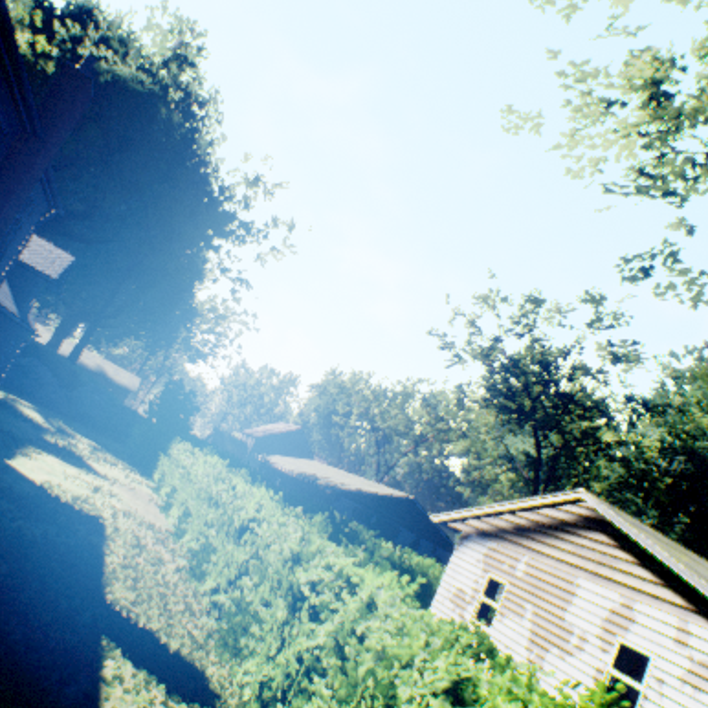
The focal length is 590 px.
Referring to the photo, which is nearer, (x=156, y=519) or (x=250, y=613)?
(x=250, y=613)

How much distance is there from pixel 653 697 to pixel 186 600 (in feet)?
34.2

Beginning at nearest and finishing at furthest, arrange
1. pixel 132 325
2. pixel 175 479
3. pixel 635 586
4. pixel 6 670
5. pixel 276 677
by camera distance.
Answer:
pixel 6 670
pixel 276 677
pixel 635 586
pixel 175 479
pixel 132 325

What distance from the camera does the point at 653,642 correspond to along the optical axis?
14.8m

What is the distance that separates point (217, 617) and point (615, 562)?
10720 mm

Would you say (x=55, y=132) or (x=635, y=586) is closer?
(x=55, y=132)

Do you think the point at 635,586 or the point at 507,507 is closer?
the point at 635,586

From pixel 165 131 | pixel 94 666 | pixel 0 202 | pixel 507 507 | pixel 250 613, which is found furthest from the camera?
pixel 165 131

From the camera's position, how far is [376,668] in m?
6.18

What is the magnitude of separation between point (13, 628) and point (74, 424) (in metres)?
28.7

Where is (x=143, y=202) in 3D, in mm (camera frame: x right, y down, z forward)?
(-18211, -13034, 47599)

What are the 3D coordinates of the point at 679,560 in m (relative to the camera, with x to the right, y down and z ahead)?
(7.26, 4.70, 15.06)

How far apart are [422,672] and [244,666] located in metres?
3.43

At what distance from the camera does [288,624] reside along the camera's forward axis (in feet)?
28.1

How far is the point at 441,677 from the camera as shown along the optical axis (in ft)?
18.9

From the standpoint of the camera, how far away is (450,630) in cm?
778

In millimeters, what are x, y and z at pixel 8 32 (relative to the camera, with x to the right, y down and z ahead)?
(-5293, -4929, 8067)

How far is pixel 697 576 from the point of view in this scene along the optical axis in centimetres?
1404

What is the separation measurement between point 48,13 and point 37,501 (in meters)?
49.5

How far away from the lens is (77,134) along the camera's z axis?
42.0m

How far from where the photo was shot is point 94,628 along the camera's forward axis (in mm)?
7434

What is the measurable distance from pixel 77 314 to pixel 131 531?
191ft

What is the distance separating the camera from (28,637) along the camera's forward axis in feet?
20.8
